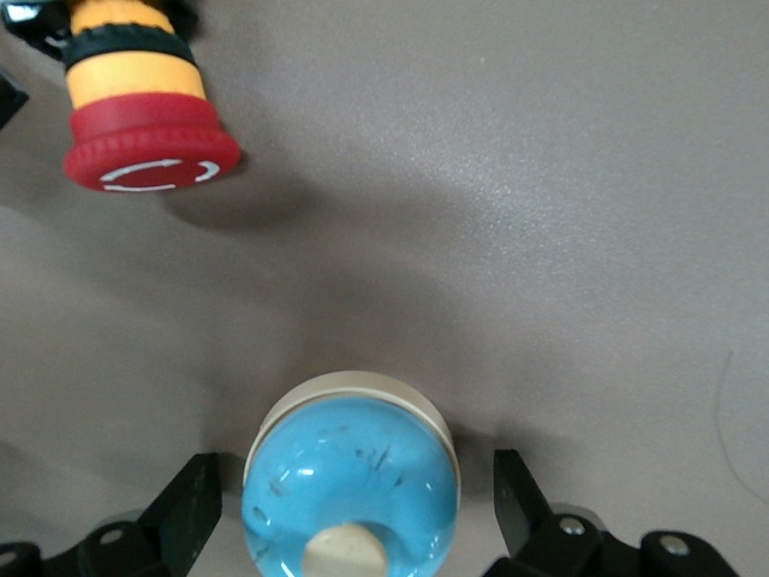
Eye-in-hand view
Query: Estimate the camera's range to the glossy blue domed bell at (350, 475). [cm] A rough figure will do. Don't use digits.
Result: eleven centimetres
